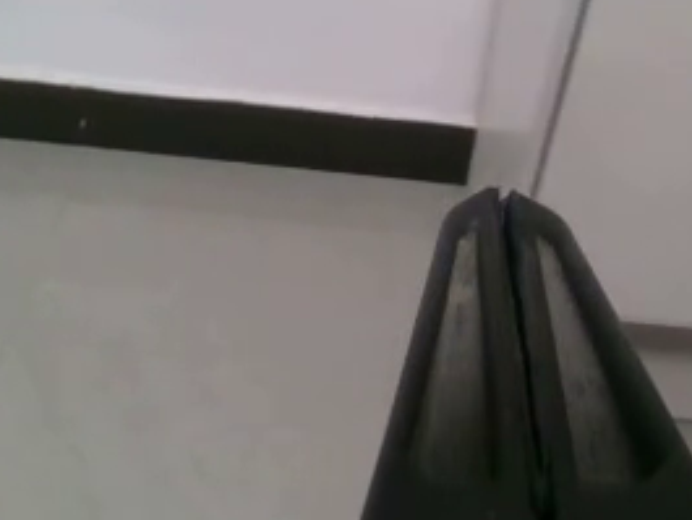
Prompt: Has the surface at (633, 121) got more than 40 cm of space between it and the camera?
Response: Yes

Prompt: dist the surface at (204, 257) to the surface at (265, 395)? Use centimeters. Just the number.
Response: 16.0

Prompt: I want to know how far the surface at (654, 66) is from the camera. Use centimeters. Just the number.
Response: 45.8

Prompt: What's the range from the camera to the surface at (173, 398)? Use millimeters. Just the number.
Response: 726

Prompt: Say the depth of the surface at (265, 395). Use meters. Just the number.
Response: 0.733

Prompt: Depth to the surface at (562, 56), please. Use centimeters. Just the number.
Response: 46.2

